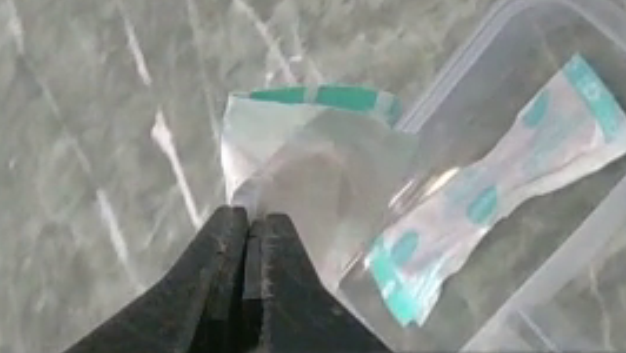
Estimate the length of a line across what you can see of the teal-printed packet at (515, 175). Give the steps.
Actual size: about 8.6 cm
Endpoints: (379, 288), (611, 96)
Apparent size = sqrt((611 - 379)^2 + (288 - 96)^2) = 301 px
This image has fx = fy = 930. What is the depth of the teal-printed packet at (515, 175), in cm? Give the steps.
Depth = focal length * actual size / apparent size = 930 * 8.6 / 301 = 26.6 cm
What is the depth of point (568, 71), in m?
0.252
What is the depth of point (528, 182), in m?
0.255
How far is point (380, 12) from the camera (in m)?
0.296
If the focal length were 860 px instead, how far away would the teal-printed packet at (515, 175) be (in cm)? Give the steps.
Depth = focal length * actual size / apparent size = 860 * 8.6 / 301 = 24.6 cm
